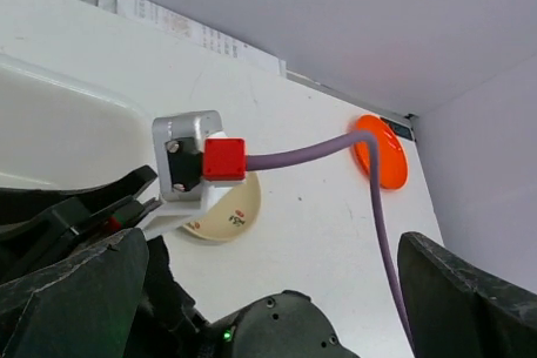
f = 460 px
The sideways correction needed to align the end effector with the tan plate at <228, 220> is 0.068 m left.
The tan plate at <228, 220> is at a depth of 0.572 m.
